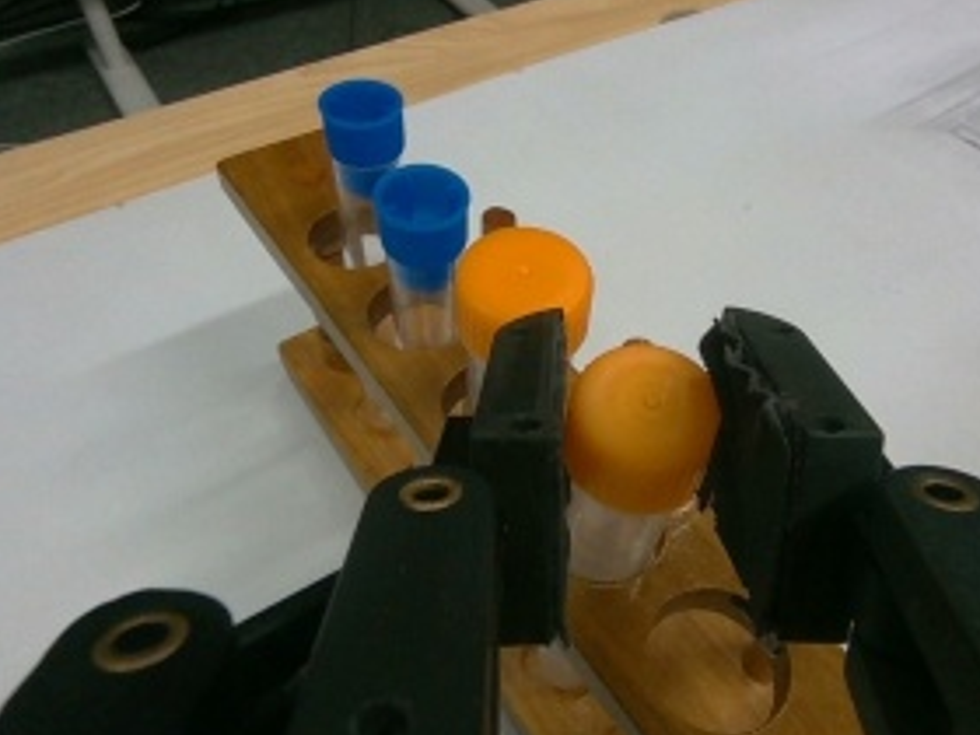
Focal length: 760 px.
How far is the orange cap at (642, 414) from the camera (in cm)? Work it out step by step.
Real span ≈ 1.9 cm
Edges: (616, 505), (662, 347)
Span in pixels = sqrt((662 - 616)^2 + (505 - 347)^2) = 165 px
Distance from the camera = focal length * real span / span in pixels = 760 * 1.9 / 165 = 8.8 cm
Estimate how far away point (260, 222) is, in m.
0.179
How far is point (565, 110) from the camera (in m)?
0.373
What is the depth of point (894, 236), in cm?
32.6
